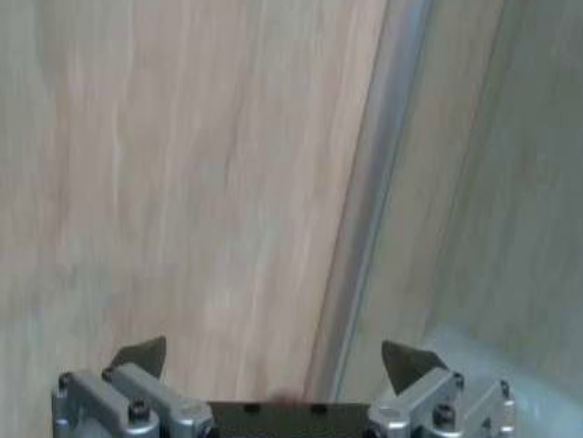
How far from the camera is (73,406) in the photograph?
0.456ft

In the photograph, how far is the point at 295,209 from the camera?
1.558ft

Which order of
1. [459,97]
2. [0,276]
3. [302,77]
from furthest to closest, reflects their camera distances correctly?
[459,97]
[302,77]
[0,276]

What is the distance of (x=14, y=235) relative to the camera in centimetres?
23.7

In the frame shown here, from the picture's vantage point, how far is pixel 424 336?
576 millimetres

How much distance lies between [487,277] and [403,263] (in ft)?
0.30

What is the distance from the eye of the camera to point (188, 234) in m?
0.35

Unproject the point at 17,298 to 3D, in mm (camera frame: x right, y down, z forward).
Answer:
(-157, 34, 248)

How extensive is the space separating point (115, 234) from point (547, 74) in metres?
0.44

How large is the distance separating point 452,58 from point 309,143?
0.19m

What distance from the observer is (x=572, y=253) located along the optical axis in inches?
19.25

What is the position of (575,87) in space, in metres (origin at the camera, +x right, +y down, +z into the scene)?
(0.281, -0.099, 0.473)

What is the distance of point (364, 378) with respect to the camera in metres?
0.61

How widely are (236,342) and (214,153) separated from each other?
0.17 meters

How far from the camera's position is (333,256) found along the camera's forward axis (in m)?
0.59

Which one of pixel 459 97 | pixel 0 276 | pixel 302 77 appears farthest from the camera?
pixel 459 97

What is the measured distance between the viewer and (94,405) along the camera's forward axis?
12.8cm

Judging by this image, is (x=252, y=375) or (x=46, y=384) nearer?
(x=46, y=384)

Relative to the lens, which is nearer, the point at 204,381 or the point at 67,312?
the point at 67,312

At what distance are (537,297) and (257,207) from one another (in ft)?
1.03

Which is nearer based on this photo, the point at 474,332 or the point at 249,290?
the point at 249,290

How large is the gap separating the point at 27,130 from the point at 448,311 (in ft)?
1.57

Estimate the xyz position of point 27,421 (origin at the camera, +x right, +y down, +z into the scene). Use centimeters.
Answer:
(-16.7, 9.7, 27.7)
